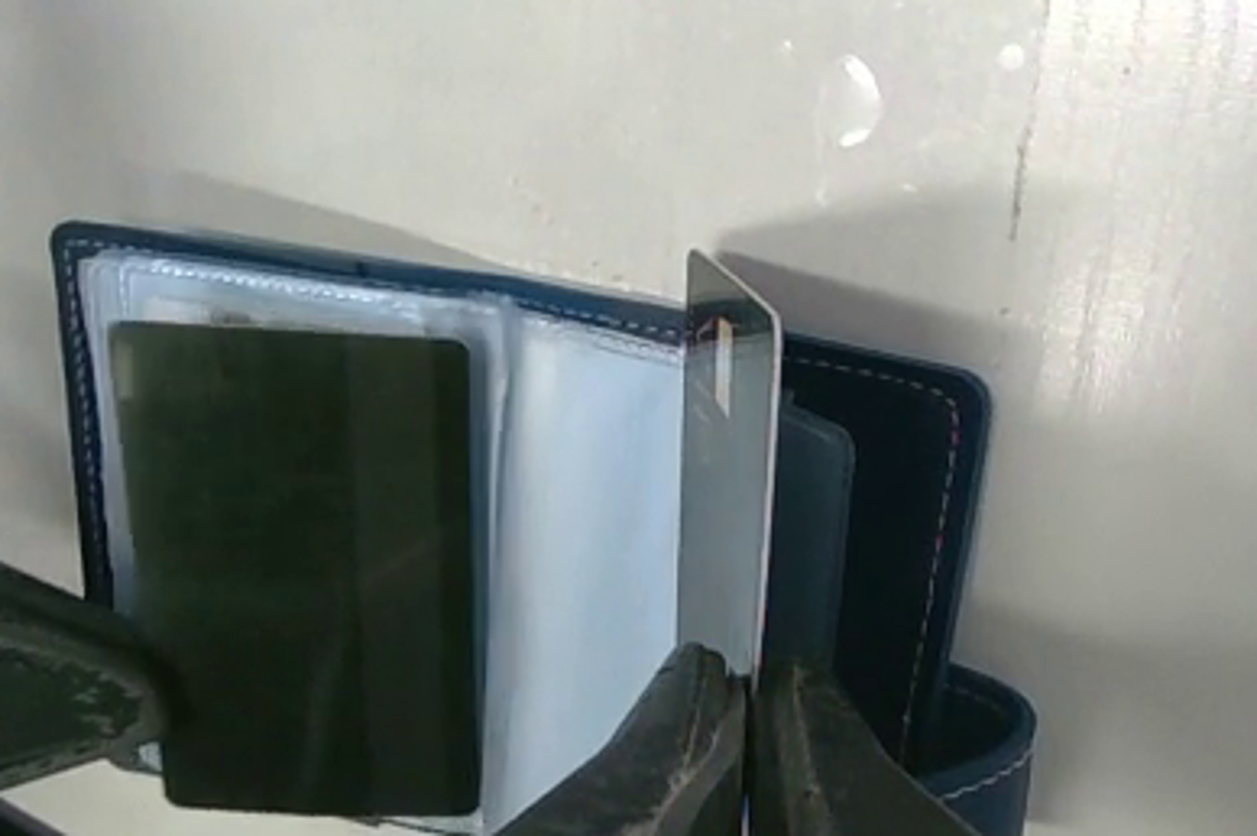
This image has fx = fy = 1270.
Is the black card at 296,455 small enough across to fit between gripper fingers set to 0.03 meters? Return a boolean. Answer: False
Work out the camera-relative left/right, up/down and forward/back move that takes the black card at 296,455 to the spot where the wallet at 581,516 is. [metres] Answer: right by 0.045, down by 0.010, back by 0.006
